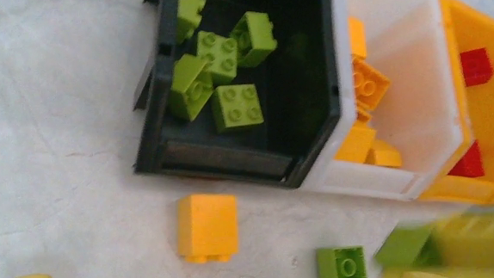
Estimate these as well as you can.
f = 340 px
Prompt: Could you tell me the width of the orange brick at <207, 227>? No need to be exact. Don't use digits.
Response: four centimetres

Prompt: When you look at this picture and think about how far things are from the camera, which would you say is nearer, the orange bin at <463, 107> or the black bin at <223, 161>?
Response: the black bin

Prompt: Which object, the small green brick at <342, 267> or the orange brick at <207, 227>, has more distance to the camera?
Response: the small green brick

